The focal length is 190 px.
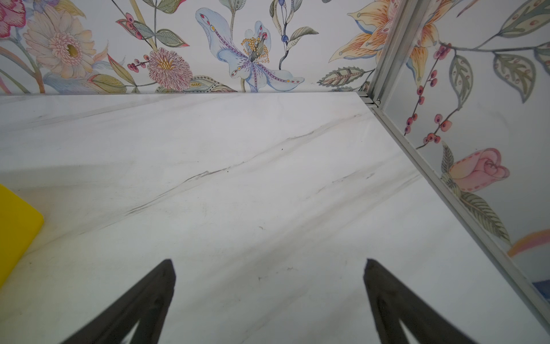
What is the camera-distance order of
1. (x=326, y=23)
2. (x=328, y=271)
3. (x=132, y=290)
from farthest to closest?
(x=326, y=23)
(x=328, y=271)
(x=132, y=290)

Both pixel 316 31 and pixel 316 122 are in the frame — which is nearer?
pixel 316 122

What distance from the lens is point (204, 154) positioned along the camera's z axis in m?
0.276

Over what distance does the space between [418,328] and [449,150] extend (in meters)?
0.341

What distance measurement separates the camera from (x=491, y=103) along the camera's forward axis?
0.246m

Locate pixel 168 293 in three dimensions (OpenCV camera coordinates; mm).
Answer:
(-46, 57, 89)

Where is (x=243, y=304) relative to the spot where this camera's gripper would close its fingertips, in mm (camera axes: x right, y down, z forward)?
(-19, 57, 62)

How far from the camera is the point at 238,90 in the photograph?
450 mm

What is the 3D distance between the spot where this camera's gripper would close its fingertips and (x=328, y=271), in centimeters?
10.5

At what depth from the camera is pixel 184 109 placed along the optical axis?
0.360m

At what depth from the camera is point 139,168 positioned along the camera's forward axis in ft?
0.839

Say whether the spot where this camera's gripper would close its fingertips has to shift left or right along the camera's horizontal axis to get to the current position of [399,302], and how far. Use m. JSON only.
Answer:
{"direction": "right", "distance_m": 0.050}

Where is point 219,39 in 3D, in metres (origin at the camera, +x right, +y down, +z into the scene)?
(-0.097, -0.229, 0.380)

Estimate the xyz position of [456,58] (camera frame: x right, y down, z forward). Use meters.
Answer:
(0.283, -0.147, 0.289)

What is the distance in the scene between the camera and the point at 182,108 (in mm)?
359

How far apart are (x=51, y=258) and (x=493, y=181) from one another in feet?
1.628

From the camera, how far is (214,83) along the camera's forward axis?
17.22 inches

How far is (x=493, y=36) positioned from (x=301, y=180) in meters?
0.300

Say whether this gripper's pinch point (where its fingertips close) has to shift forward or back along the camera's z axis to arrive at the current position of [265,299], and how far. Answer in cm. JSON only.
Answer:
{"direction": "forward", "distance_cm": 6.4}

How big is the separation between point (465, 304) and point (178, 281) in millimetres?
240

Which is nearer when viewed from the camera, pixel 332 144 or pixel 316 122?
pixel 332 144

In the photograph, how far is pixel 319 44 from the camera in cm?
39.5

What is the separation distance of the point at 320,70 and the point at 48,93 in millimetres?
619

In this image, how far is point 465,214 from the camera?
273mm

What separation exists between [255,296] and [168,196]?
0.466 ft

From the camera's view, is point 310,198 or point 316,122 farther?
point 316,122

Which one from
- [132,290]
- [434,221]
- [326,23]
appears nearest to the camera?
[132,290]
